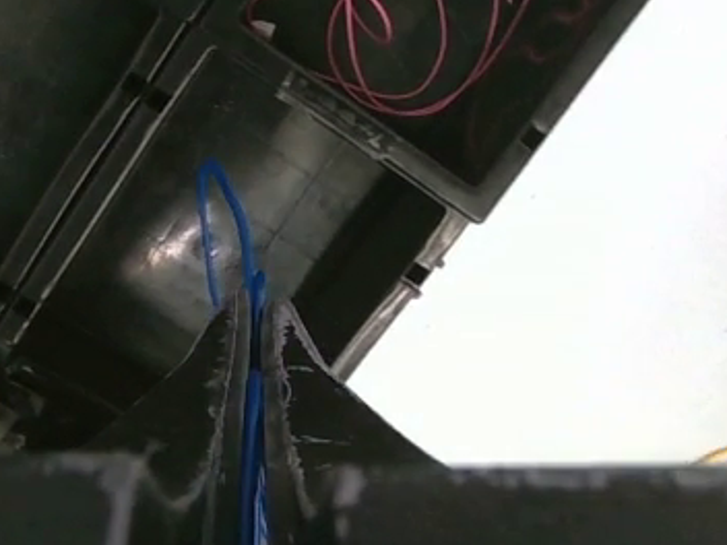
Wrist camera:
What's the depth to the spot at pixel (676, 444)?
[A] 235 millimeters [B] 70 millimeters [C] 128 millimeters [D] 431 millimeters
Answer:
[D] 431 millimeters
What's the depth to the spot at pixel (540, 290)?
[A] 393 millimeters [B] 1798 millimeters [C] 841 millimeters [D] 3843 millimeters
Answer:
[A] 393 millimeters
What's the depth to the spot at pixel (620, 234)?
[A] 185 millimeters [B] 391 millimeters [C] 568 millimeters [D] 269 millimeters
Answer:
[B] 391 millimeters
What's the depth to the spot at pixel (569, 308)?
[A] 399 millimeters [B] 667 millimeters
Answer:
[A] 399 millimeters
